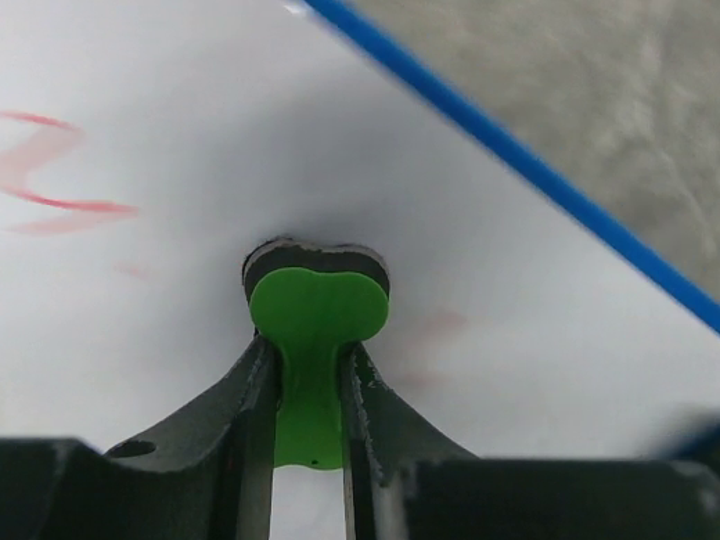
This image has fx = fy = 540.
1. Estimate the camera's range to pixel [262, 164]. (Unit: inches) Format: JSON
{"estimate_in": 5.3}
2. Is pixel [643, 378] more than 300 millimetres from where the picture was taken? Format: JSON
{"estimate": false}
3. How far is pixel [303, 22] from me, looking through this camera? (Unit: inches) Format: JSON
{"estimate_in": 4.6}
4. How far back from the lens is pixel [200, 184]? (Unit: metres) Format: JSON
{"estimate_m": 0.137}
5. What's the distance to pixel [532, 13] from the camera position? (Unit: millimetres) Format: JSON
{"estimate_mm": 322}
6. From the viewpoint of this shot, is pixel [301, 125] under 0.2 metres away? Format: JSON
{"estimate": true}
